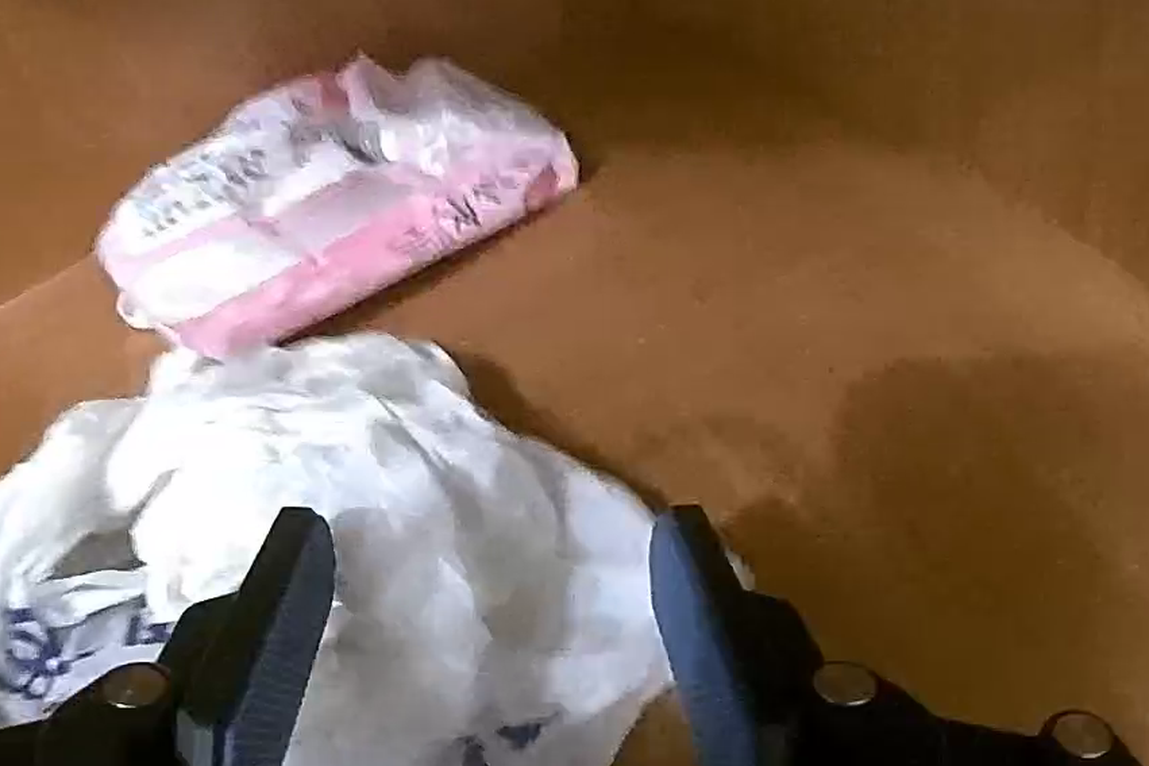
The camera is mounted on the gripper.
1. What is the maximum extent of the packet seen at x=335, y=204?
~159 millimeters
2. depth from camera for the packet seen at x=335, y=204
~276 millimeters
